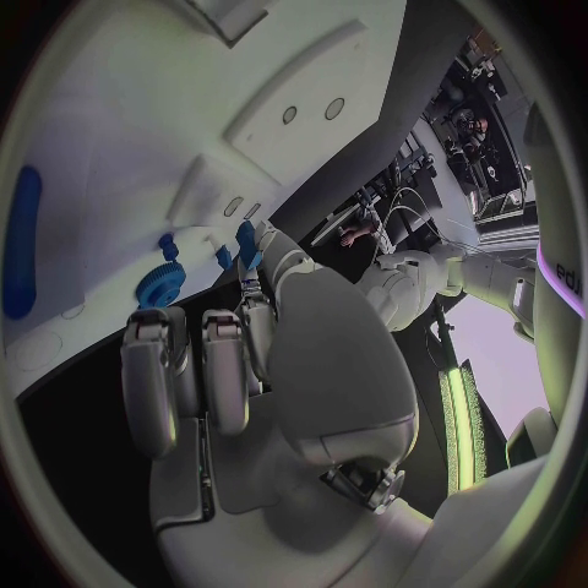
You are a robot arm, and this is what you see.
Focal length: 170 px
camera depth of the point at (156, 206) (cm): 8.6
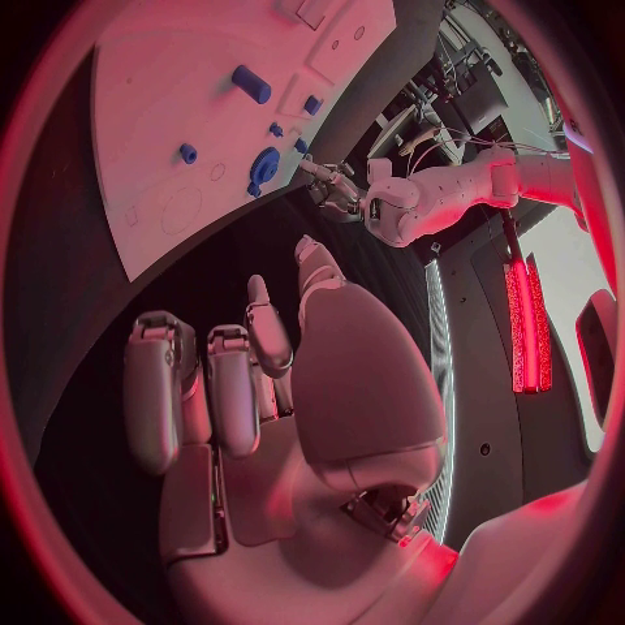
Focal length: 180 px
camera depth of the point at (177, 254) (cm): 23.5
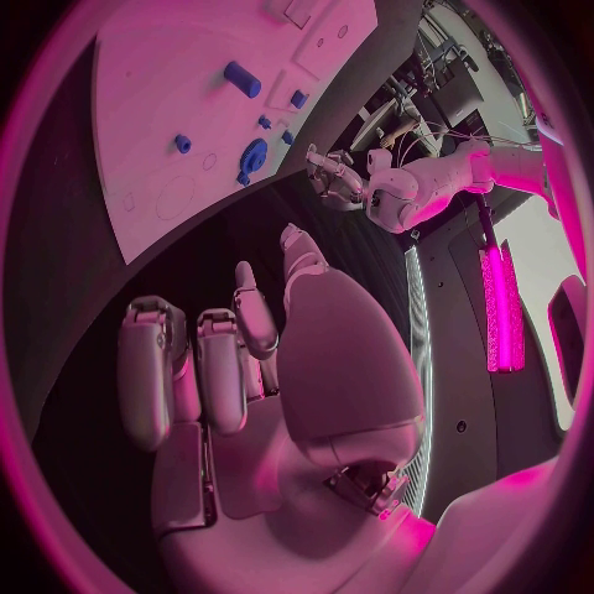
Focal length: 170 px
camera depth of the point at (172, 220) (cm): 20.5
